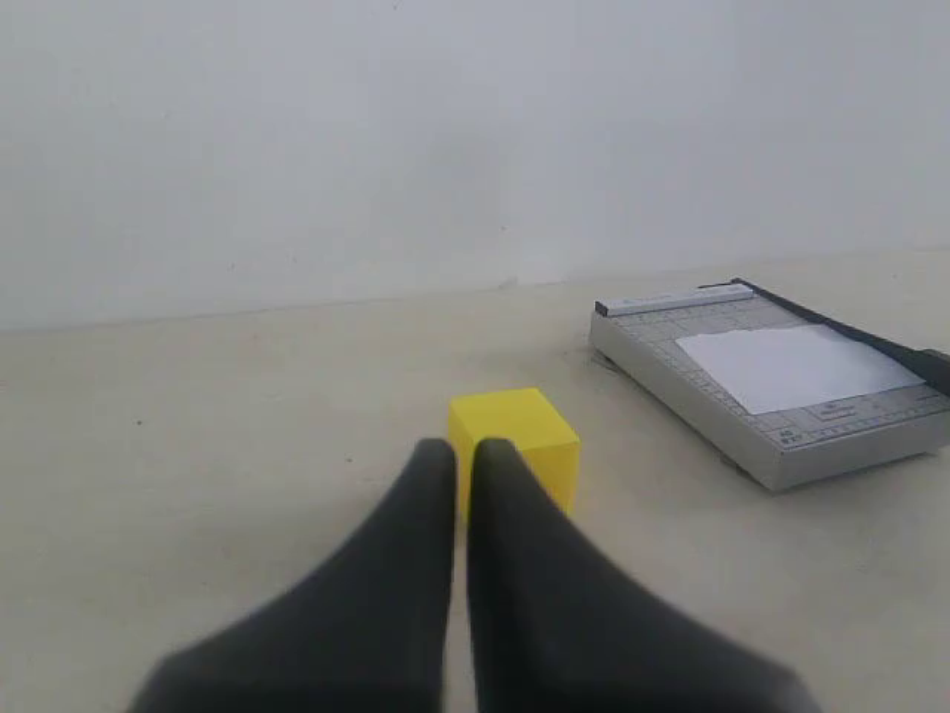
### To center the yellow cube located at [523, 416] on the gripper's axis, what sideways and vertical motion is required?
Go 3.9 centimetres to the right and 13.0 centimetres down.

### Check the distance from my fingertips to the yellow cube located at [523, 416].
Looks like 30.6 centimetres.

